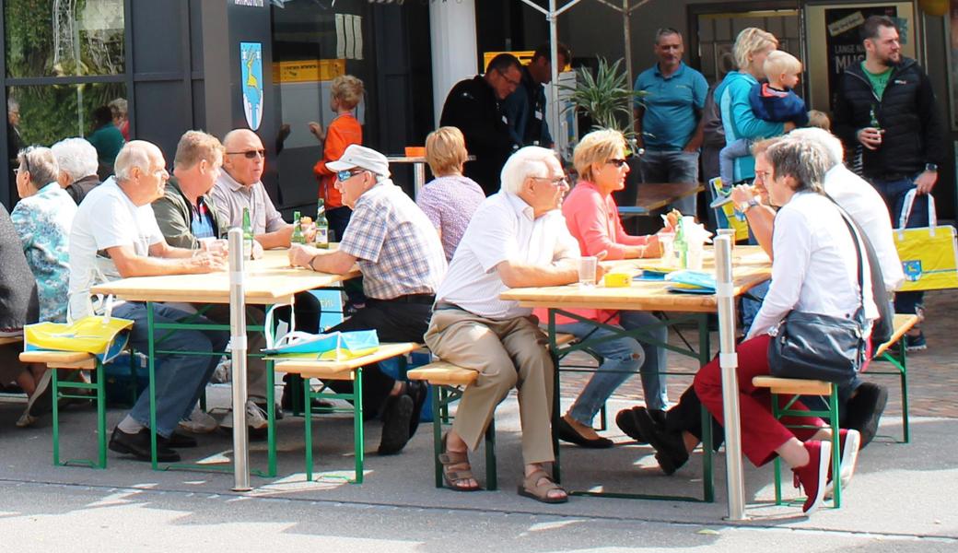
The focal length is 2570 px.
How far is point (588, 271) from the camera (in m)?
10.23
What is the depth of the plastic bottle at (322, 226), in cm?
1305.8
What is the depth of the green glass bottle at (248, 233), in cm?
1287.4
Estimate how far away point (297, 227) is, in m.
13.29
